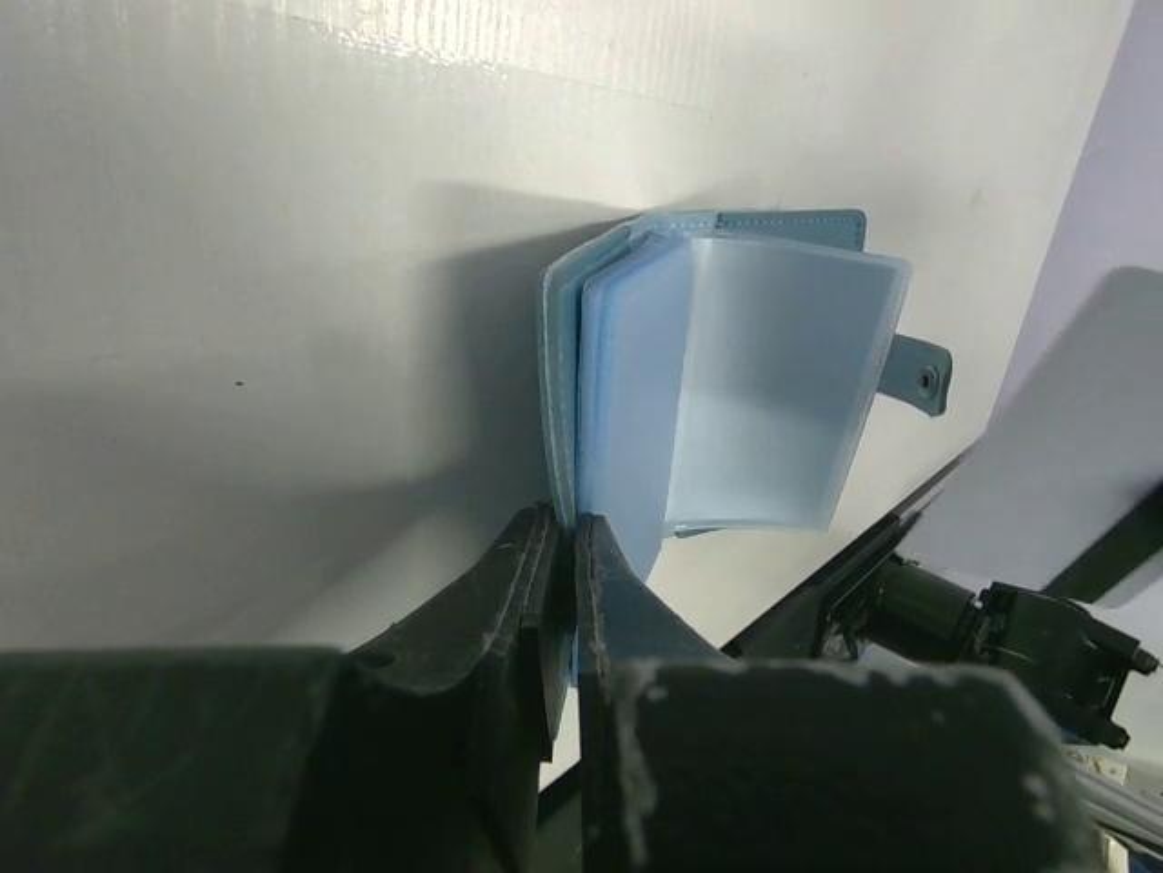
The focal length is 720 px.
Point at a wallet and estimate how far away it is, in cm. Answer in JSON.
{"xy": [720, 346], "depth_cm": 17.2}
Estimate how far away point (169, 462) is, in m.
0.11
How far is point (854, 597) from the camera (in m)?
0.45
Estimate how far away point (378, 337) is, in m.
0.13
